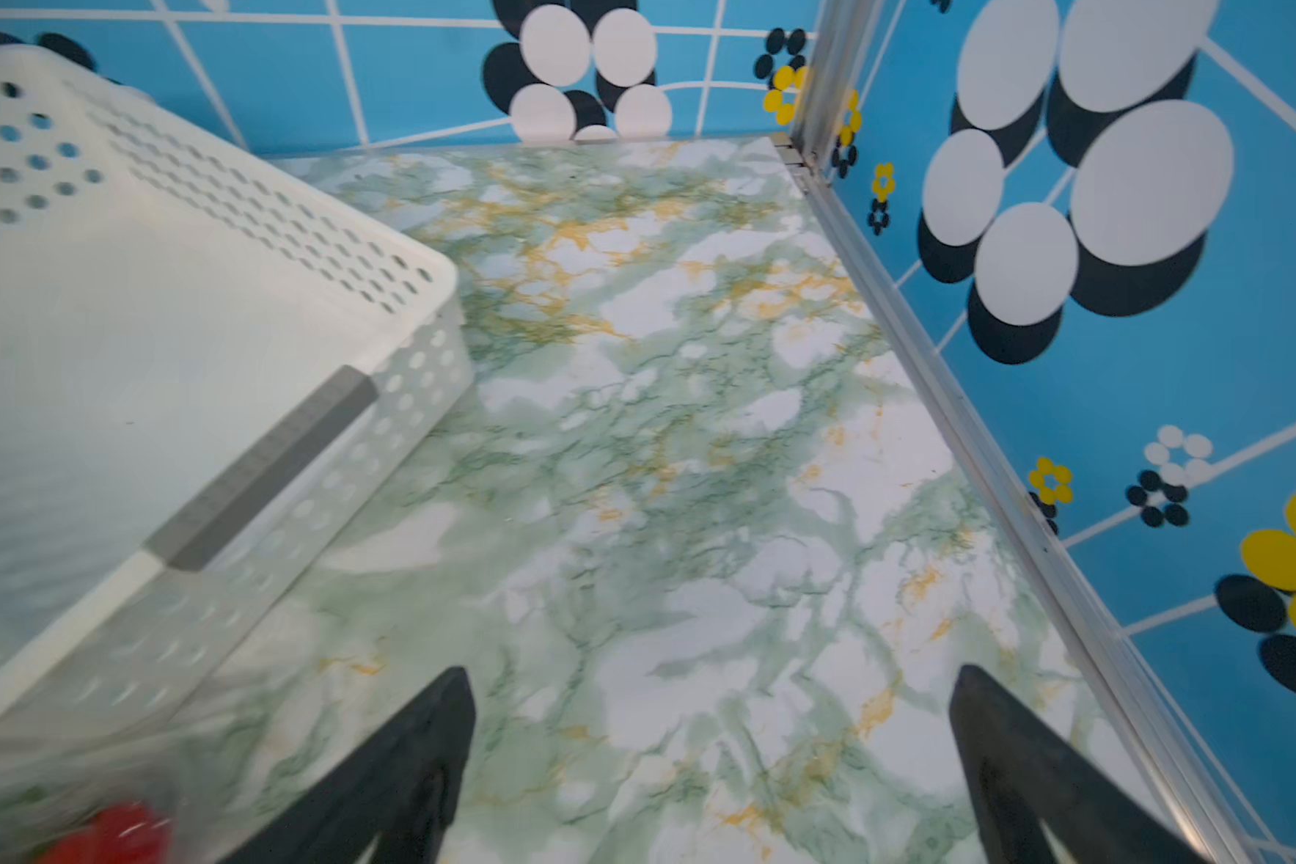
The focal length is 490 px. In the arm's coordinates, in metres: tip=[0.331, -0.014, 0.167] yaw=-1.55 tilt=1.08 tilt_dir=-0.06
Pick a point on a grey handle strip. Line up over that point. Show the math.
Grey handle strip: pixel (265, 472)
Where the gripper would land: (642, 746)
Offset right in the picture: about -0.149 m
Offset up in the picture: about 0.074 m
Picture right, in the arm's axes = (cos(yaw), sin(yaw)) = (cos(-1.55), sin(-1.55)) = (0.021, -1.000)
Picture up, in the arm's axes = (-sin(yaw), cos(yaw)) = (1.000, 0.021)
Move = offset right * picture right + offset up * picture up = -0.149 * (0.021, -1.000) + 0.074 * (1.000, 0.021) = (0.071, 0.151) m
Goal = tip + move = (0.331, -0.014) + (0.071, 0.151) = (0.402, 0.137) m
Distance to move = sqrt(0.071^2 + 0.151^2) = 0.167 m
Lined up already (within 0.02 m)? 0.167 >= 0.02, so no
